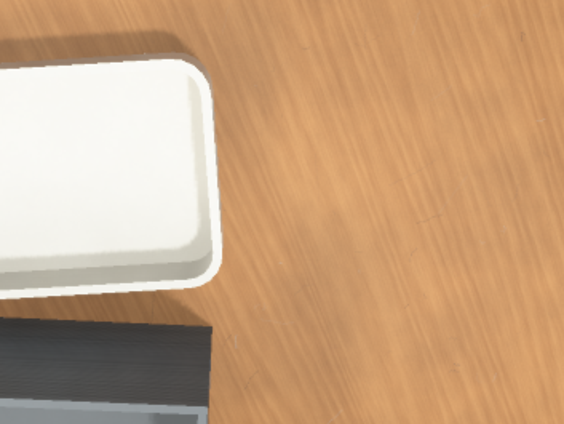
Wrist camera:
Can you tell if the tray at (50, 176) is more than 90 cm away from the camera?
no

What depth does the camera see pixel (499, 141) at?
37.9 cm

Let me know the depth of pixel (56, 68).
33.4 cm

